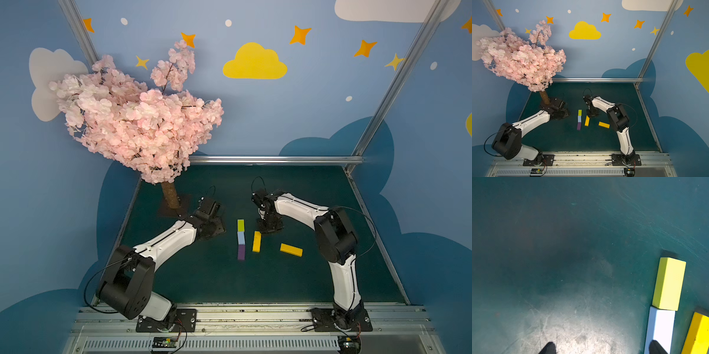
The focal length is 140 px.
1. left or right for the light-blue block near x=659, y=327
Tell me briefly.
Hmm, right.
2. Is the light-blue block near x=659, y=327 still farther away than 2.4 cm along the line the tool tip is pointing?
Yes
